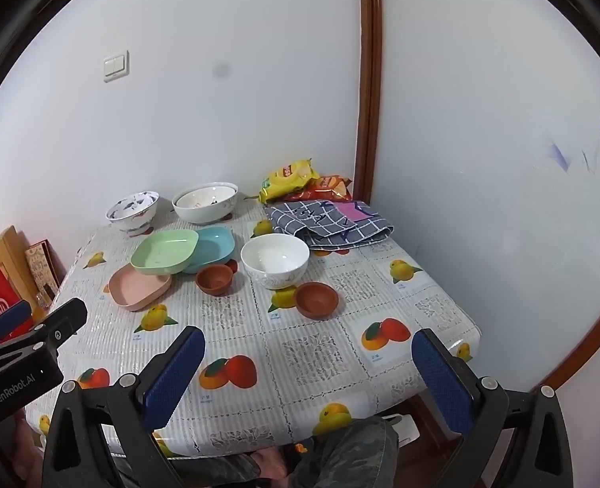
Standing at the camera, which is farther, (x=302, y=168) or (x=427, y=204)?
(x=302, y=168)

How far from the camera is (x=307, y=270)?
1.576 ft

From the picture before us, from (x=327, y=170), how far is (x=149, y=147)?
1.986 feet

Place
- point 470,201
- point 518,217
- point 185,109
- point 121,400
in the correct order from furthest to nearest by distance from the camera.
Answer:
point 185,109, point 470,201, point 518,217, point 121,400

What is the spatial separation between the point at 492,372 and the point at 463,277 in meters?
0.256

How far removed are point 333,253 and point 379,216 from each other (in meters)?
0.166

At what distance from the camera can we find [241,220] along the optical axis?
651 mm

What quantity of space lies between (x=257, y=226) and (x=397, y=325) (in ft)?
1.336

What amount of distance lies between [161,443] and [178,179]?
70.8cm

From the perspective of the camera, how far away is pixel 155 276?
0.448 meters

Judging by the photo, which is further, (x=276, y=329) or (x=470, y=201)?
(x=470, y=201)

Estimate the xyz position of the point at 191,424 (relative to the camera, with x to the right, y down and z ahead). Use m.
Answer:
(-0.139, 0.222, 0.222)

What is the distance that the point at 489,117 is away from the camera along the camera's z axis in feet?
1.121

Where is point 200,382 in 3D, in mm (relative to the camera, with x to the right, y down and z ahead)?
(-139, 186, 277)

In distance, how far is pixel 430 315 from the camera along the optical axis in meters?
0.373

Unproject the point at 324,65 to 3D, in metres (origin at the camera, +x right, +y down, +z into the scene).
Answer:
(0.072, -0.575, 0.633)

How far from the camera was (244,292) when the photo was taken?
0.428m

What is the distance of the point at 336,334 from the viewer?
352mm

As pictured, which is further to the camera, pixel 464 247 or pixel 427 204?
pixel 427 204

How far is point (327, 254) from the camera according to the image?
52.2 cm

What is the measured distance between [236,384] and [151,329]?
0.185 m

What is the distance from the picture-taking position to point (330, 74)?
0.653 m

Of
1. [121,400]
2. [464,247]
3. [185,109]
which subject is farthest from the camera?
[185,109]
